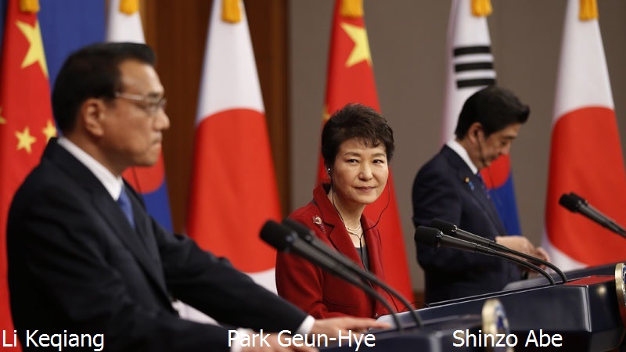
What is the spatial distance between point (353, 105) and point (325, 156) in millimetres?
184

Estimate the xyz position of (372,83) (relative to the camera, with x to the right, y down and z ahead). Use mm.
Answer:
(327, -514, 9719)

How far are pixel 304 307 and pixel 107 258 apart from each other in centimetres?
148

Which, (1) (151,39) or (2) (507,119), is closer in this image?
(2) (507,119)

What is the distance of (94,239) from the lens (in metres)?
3.44

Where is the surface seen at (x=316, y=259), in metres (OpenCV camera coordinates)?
(0.01, 0.17, 3.55)

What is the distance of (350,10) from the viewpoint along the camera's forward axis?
9523 mm

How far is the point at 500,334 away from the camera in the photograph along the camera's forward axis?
371cm

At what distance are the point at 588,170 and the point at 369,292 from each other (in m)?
6.72

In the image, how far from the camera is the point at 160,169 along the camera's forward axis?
9.00 m

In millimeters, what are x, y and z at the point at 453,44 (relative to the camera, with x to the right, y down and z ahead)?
(811, -762, 10133)

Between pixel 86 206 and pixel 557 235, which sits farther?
pixel 557 235

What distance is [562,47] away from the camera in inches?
415

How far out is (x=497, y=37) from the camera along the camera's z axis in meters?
12.4

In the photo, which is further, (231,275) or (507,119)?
(507,119)

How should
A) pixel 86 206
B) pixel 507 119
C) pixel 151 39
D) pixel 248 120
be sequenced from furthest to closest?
pixel 151 39 → pixel 248 120 → pixel 507 119 → pixel 86 206

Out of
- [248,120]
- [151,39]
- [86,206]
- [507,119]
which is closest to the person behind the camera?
[86,206]

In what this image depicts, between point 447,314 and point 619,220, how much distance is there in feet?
18.2

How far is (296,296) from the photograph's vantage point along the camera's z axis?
195 inches

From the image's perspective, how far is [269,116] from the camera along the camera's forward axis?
12875 mm

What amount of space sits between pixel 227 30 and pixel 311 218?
4.00m

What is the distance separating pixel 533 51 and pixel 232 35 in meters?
3.82

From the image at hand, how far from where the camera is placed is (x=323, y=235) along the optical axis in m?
5.23
